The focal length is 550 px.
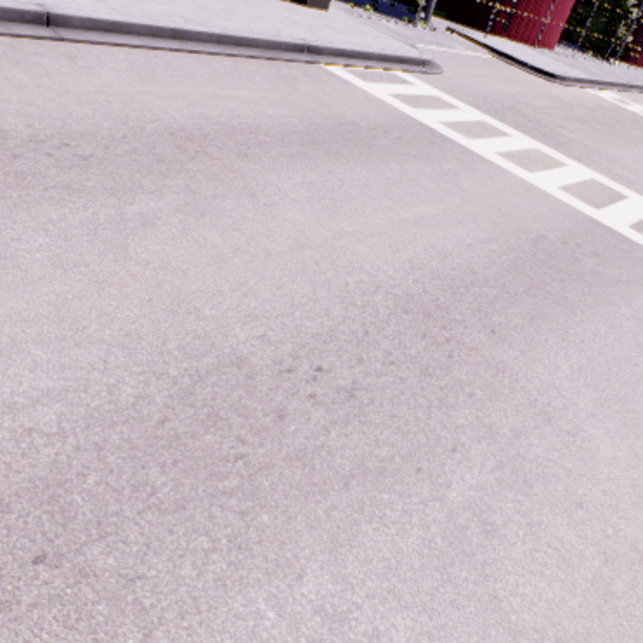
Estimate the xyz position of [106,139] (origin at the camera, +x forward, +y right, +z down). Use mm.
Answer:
(6280, -2217, -1948)

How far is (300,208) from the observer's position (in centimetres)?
608

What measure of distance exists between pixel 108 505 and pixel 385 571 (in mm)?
1434

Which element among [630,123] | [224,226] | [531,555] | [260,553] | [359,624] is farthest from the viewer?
[630,123]

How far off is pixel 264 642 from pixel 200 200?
4167 millimetres

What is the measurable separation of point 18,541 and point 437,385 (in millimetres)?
2705

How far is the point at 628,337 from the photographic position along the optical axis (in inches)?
218

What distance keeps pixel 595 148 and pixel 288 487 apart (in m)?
12.8

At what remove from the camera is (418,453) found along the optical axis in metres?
3.65

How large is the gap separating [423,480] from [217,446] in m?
1.27

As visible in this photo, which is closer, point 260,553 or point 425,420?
point 260,553

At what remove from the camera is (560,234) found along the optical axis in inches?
292

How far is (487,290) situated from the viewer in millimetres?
5621

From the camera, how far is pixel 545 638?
281 cm

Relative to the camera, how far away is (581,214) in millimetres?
8364

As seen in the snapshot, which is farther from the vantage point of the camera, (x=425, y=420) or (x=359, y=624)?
(x=425, y=420)

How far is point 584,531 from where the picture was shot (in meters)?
3.40

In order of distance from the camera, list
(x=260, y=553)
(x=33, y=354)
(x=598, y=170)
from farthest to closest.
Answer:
(x=598, y=170) > (x=33, y=354) > (x=260, y=553)

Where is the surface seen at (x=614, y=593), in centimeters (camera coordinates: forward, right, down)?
(308, 172, 160)

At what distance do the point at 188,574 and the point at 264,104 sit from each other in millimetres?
7332

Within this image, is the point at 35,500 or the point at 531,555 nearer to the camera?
the point at 35,500

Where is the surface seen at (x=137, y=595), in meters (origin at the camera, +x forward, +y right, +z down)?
(2.68, -0.78, 1.21)

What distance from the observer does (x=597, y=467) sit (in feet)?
12.7
